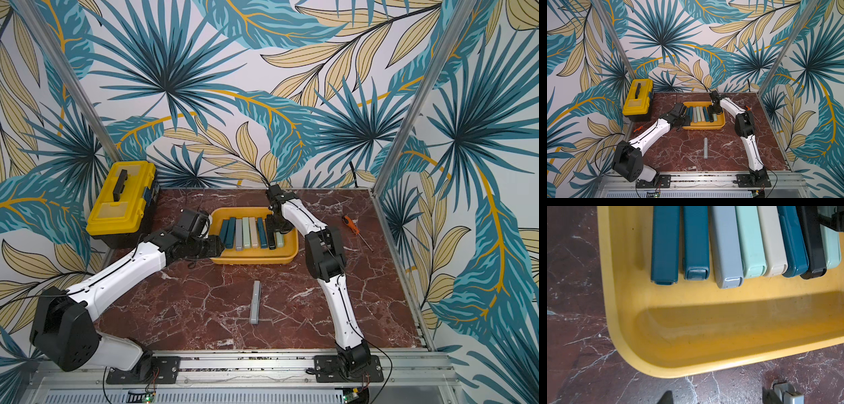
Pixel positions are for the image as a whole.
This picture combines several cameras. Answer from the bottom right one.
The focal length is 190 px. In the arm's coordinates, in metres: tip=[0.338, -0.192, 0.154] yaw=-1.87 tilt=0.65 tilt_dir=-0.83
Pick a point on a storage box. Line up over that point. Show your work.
Storage box: pixel (712, 364)
Going straight down, the gripper lands at: (690, 363)
Error right in the picture ≈ 0.018 m
Error up in the picture ≈ -0.002 m
Picture right, in the arm's axes = (cos(yaw), sin(yaw)) = (cos(-1.87), sin(-1.87)) = (-0.295, -0.956)
Picture up, in the arm's axes = (-sin(yaw), cos(yaw)) = (0.956, -0.295)
Move = error right × picture right + error up × picture up = 0.018 × (-0.295, -0.956) + (-0.002) × (0.956, -0.295) = (-0.007, -0.017) m
Goal = tip + move = (0.338, -0.192) + (-0.007, -0.017) = (0.331, -0.209) m
Distance to move = √((-0.007)² + (-0.017)²) = 0.018 m
Lined up before the move (within 0.02 m)? 0.018 < 0.02, so yes
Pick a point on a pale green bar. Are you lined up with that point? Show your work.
Pale green bar: pixel (832, 251)
Going straight down, the gripper lands at: (690, 363)
Error right in the picture ≈ 0.204 m
Error up in the picture ≈ 0.116 m
Picture right, in the arm's axes = (cos(yaw), sin(yaw)) = (cos(-1.87), sin(-1.87)) = (-0.295, -0.956)
Picture up, in the arm's axes = (-sin(yaw), cos(yaw)) = (0.956, -0.295)
Move = error right × picture right + error up × picture up = 0.204 × (-0.295, -0.956) + 0.116 × (0.956, -0.295) = (0.051, -0.229) m
Goal = tip + move = (0.338, -0.192) + (0.051, -0.229) = (0.389, -0.421) m
Distance to move = √(0.051² + (-0.229)²) = 0.235 m
Lined up (within 0.02 m)? 0.235 ≥ 0.02, so no
